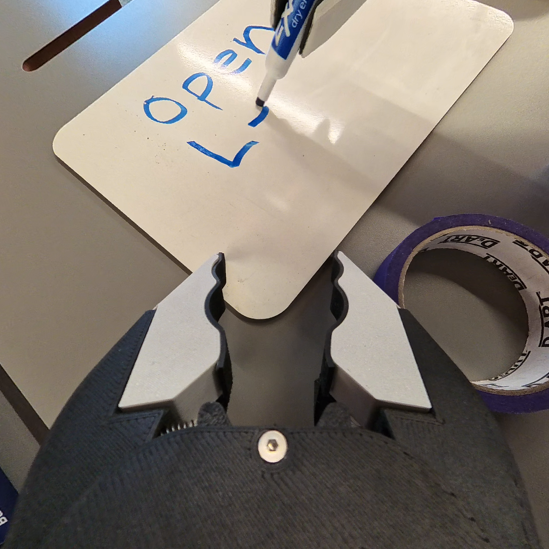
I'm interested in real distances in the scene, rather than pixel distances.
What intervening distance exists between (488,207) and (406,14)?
188 millimetres

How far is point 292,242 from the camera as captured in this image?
6.17 inches

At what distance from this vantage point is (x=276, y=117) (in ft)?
0.613

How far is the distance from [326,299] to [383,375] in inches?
3.16

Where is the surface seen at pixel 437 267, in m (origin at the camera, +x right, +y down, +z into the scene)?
(0.099, -0.004, 0.146)

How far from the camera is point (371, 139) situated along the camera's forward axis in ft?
0.572

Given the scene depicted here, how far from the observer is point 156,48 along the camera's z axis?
22.2 centimetres

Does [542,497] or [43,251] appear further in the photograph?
[43,251]

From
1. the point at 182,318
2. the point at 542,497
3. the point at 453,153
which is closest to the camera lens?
the point at 182,318

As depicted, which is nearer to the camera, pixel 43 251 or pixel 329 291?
pixel 329 291

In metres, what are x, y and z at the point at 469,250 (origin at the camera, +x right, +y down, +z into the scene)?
(0.118, -0.014, 0.145)

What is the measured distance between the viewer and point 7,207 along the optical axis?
7.27 inches

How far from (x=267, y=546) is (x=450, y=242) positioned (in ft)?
0.521

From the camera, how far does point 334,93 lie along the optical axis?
0.621 ft

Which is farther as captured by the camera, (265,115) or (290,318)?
(265,115)

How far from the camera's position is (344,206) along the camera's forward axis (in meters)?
0.161

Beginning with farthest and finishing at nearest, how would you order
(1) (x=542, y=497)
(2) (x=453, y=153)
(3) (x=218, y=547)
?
1. (2) (x=453, y=153)
2. (1) (x=542, y=497)
3. (3) (x=218, y=547)

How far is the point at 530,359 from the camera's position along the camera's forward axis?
0.398ft

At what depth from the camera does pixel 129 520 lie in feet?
0.136

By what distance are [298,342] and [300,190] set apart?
100 mm

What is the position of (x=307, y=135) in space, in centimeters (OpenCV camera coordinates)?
(2.4, -10.2, 18.0)

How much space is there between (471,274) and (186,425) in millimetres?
166

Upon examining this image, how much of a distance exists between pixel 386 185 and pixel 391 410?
0.147 meters
